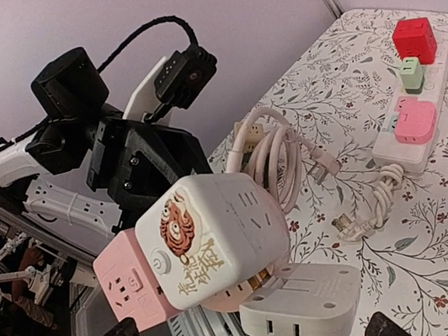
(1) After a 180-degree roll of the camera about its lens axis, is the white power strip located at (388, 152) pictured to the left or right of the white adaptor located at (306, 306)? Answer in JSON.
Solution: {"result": "left"}
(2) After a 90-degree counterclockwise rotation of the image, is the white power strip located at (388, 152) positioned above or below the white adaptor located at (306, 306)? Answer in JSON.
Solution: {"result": "above"}
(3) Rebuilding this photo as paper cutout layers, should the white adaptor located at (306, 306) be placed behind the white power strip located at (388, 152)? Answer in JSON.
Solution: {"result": "no"}
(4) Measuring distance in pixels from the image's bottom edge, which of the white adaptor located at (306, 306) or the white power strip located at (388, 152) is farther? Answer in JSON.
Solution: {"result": "the white power strip"}
